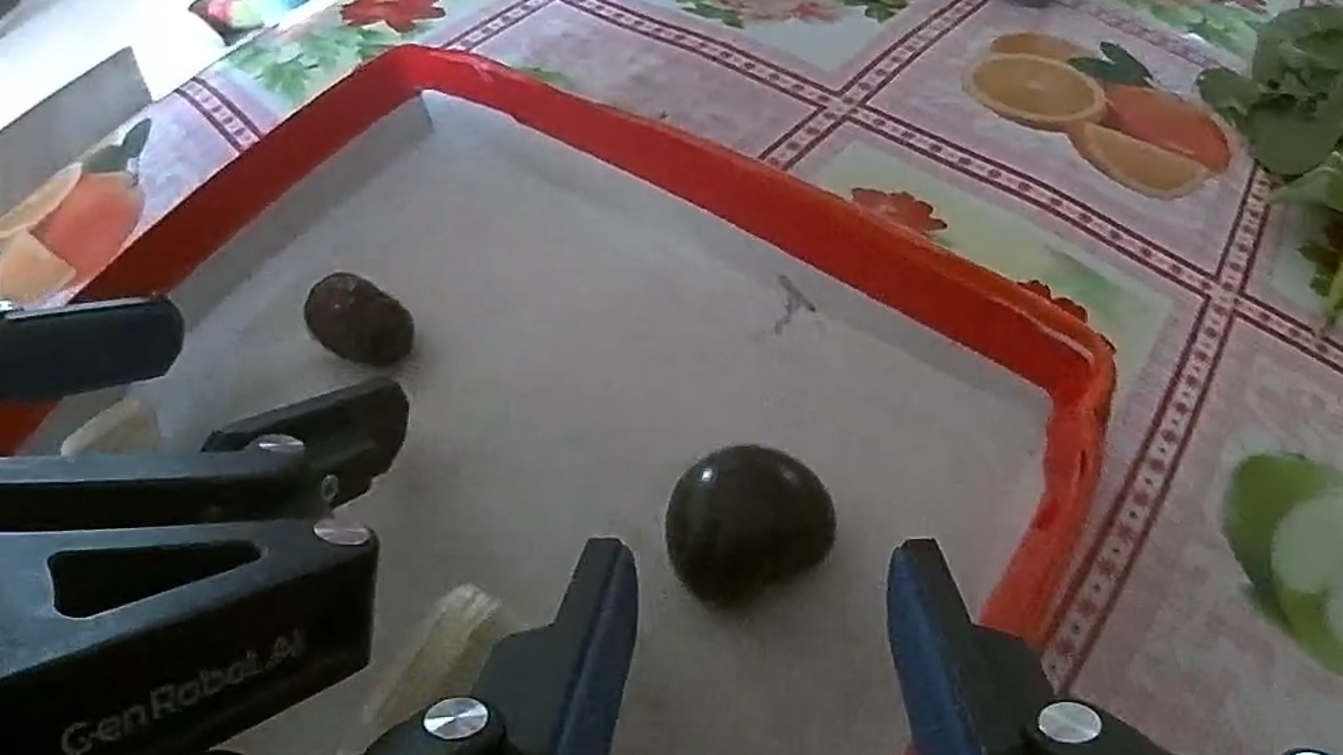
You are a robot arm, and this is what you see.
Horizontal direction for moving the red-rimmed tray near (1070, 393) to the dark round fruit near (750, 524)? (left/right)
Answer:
left
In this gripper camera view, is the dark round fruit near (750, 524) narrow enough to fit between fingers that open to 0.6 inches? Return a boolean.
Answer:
false
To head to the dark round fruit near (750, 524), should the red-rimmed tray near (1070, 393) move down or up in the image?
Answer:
down
